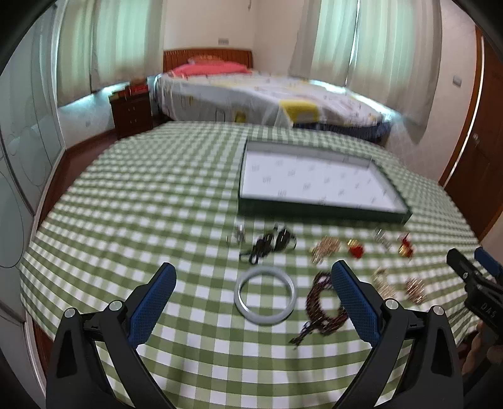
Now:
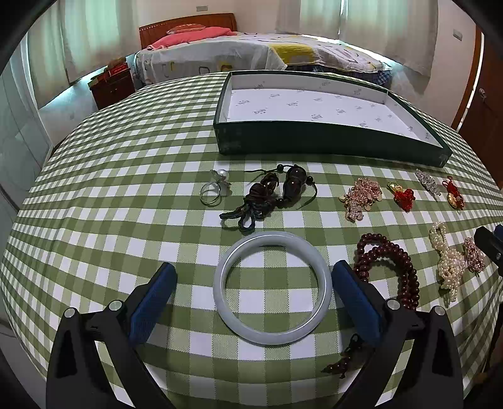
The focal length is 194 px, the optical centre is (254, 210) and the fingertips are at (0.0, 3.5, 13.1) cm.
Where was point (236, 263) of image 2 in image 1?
[246, 281]
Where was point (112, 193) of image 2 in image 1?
[160, 226]
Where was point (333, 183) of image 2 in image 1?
[307, 238]
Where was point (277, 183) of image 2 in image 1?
[273, 237]
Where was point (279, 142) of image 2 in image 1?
[277, 210]
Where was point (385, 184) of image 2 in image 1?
[344, 240]
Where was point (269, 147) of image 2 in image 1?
[271, 212]
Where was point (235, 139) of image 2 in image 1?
[250, 205]
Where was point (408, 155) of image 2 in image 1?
[371, 218]
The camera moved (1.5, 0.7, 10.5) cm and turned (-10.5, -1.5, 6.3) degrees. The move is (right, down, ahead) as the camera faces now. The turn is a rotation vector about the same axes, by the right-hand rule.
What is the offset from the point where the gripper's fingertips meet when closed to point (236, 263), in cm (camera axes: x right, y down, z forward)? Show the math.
Match in image 1: (246, 281)
Lens distortion: small
Without the rotation = (246, 281) rotated by (10.5, 1.5, -6.3) degrees = (257, 243)
Parallax in x = 257 - 236 = 21 px
Pixels from centre = 257 - 254 = 3 px
Depth = (focal length · move right - pixels from centre · move ahead) / parallax = (194 · 1.5 - 3 · 10.5) / 21 = (291 - 31.5) / 21 = 259.5 / 21 = 12.4 cm
Right of the camera = (x - centre x) · depth / focal length = (236 - 254) · 12.4 / 194 = -1.2 cm
Down from the camera = (y - centre y) · depth / focal length = (263 - 210) · 12.4 / 194 = 3.4 cm
From the fingertips = (right, down, depth) - fingertips = (-1.2, 3.4, 12.4) - (0.0, 3.5, 13.1) = (-1.2, -0.1, -0.7) cm
Would the fingertips close on that exact spot? yes
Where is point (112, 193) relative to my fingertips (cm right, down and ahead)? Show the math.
Match in image 1: (160, 226)
Lens distortion: too large to triangulate
Depth by eye ≈ 15.4 cm
Right of the camera ≈ -14.2 cm
Down from the camera ≈ -1.7 cm
From the fingertips = (right, down, depth) - fingertips = (-14.2, -1.7, 15.4) - (0.0, 3.5, 13.1) = (-14.2, -5.2, 2.3) cm
Would the fingertips close on that exact spot? no
